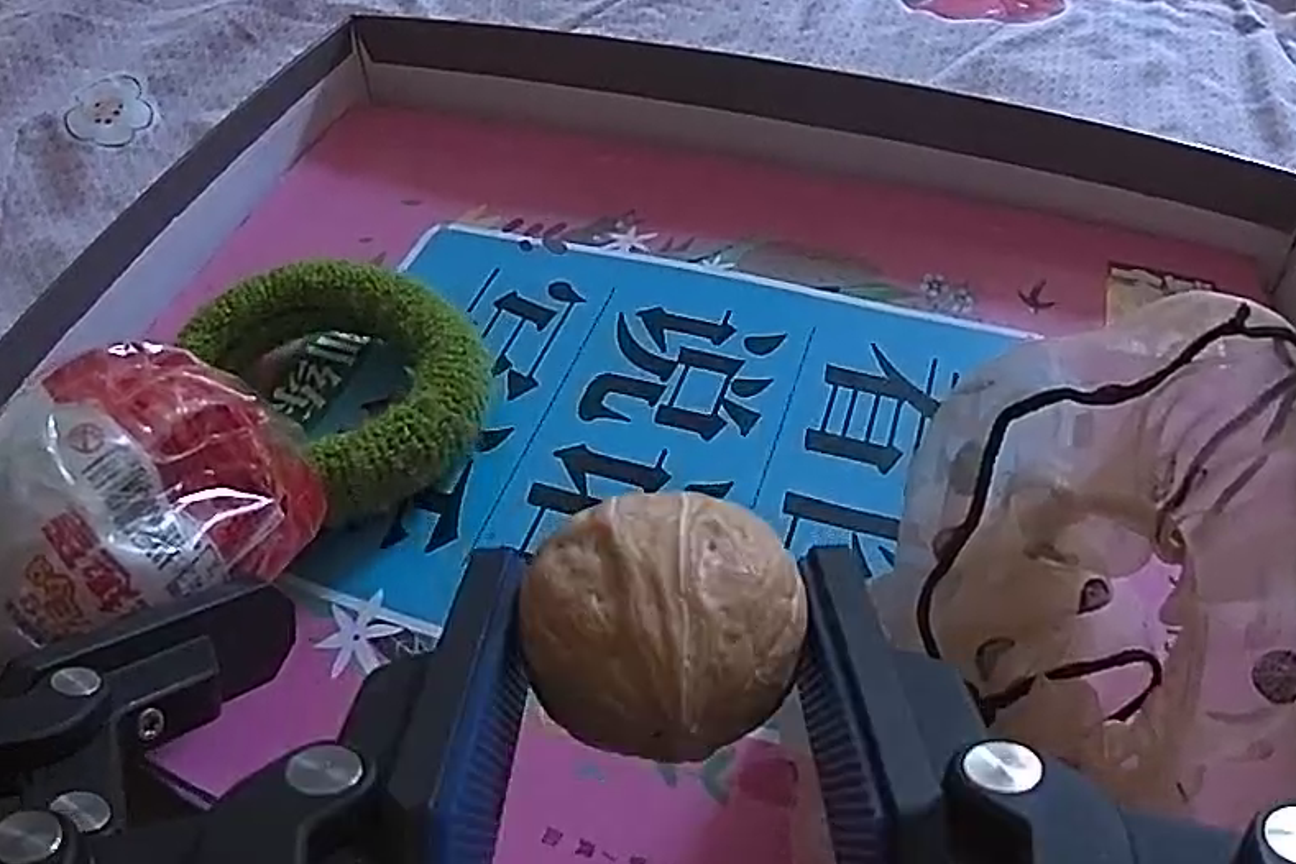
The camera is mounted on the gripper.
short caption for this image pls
Robot gripper holding a walnut over a box
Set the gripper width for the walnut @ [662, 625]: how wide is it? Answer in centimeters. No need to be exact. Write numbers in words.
Three centimetres
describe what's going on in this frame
A black gripper is holding a walnut over a shallow box with a pink printed bottom and a blue panel of large Chinese characters. A green fuzzy ring and a red and clear plastic-wrapped item are on the left, and a crumpled translucent bag with a black cord is on the right. The box sits on a light cloth with a flower pattern.
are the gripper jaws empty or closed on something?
The jaws are closed on a round brown object.
